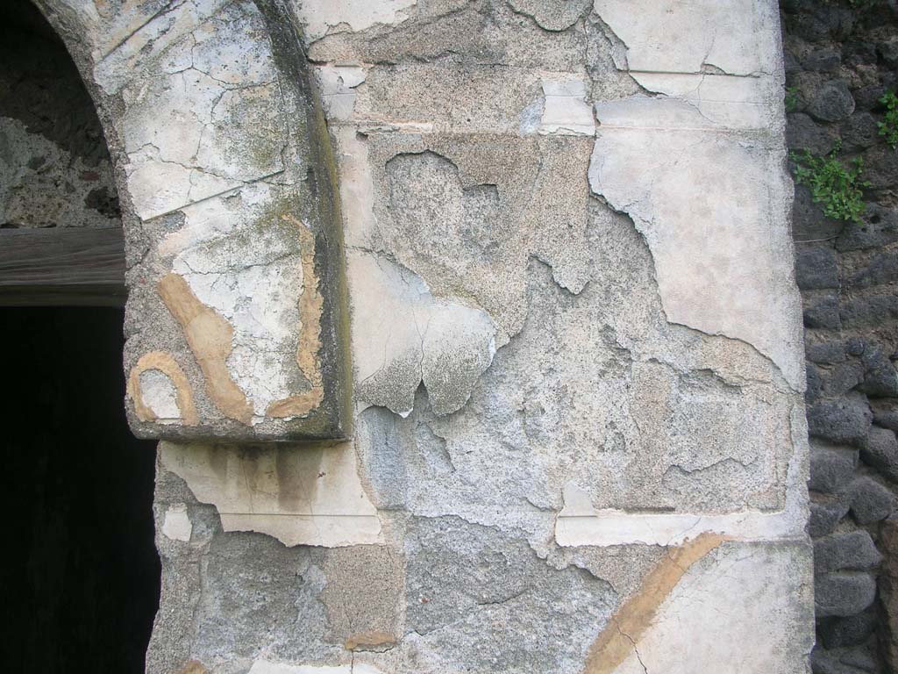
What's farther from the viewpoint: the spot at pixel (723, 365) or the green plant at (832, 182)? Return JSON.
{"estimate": "green plant at (832, 182)"}
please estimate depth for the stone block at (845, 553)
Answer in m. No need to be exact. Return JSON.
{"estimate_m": 2.4}
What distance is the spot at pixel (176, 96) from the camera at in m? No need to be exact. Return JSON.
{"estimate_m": 1.7}
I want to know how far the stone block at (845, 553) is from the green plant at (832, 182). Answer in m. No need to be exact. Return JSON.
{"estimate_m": 0.9}
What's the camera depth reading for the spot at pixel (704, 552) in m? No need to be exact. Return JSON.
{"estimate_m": 1.8}
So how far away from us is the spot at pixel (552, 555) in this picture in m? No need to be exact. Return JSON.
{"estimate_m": 1.8}
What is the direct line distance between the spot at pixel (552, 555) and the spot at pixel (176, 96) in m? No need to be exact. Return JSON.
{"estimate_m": 1.0}
